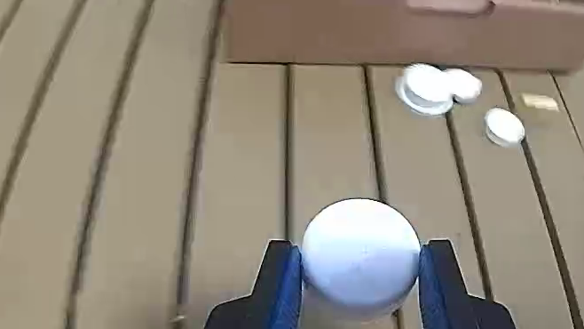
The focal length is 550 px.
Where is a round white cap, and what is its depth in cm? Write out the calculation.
Location: (362, 268)
Opposite edges: (332, 306), (389, 206)
Span in pixels = sqrt((389 - 332)**2 + (306 - 206)**2) = 115 px
Real span ~ 2.7 cm
Depth = focal length * real span / span in pixels = 550 * 2.7 / 115 = 12.9 cm
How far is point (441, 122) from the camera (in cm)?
38.4
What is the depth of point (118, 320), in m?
0.244
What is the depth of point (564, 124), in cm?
41.6
